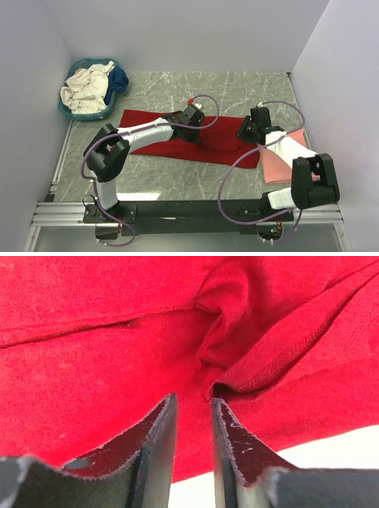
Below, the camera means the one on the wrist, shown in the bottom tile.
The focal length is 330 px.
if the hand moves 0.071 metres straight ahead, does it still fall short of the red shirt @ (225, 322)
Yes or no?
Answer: No
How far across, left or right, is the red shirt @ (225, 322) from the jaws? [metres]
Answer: Right: 0.015 metres
